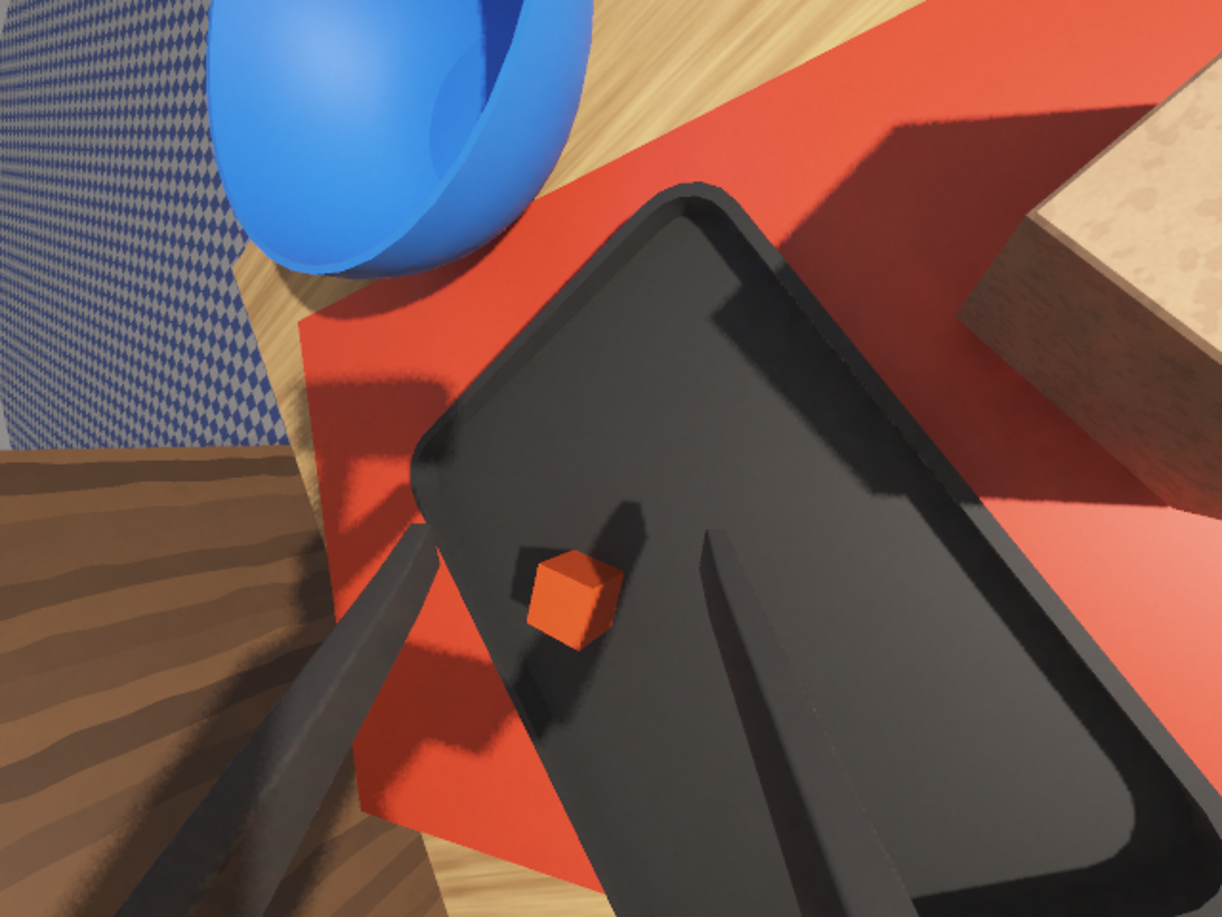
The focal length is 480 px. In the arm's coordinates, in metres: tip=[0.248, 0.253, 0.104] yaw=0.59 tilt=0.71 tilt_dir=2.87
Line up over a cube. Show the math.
Cube: pixel (575, 598)
Going straight down, the gripper lands at: (653, 516)
Gap right in the image ≈ -0.019 m
Gap up in the image ≈ -0.029 m
Image right, in the arm's axes = (cos(yaw), sin(yaw)) = (cos(0.59), sin(0.59)) = (0.831, 0.556)
Image up, in the arm's axes = (-sin(yaw), cos(yaw)) = (-0.556, 0.831)
Move = gap right × image right + gap up × image up = -0.019 × (0.831, 0.556) + (-0.029) × (-0.556, 0.831) = (0.000, -0.035) m
New position = tip + move = (0.248, 0.253) + (0.000, -0.035) = (0.248, 0.218) m
Distance to move = √(0.000² + (-0.035)²) = 0.035 m
Lined up to begin with (within 0.02 m)? 0.035 ≥ 0.02, so no
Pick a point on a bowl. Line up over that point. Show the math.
Bowl: pixel (388, 123)
Going straight down, the gripper lands at: (653, 516)
Gap right in the image ≈ -0.141 m
Gap up in the image ≈ 0.179 m
Image right, in the arm's axes = (cos(yaw), sin(yaw)) = (cos(0.59), sin(0.59)) = (0.831, 0.556)
Image up, in the arm's axes = (-sin(yaw), cos(yaw)) = (-0.556, 0.831)
Move = gap right × image right + gap up × image up = -0.141 × (0.831, 0.556) + 0.179 × (-0.556, 0.831) = (-0.217, 0.070) m
New position = tip + move = (0.248, 0.253) + (-0.217, 0.070) = (0.031, 0.323) m
Distance to move = √((-0.217)² + 0.070²) = 0.228 m
Lined up to begin with (within 0.02 m)? 0.228 ≥ 0.02, so no
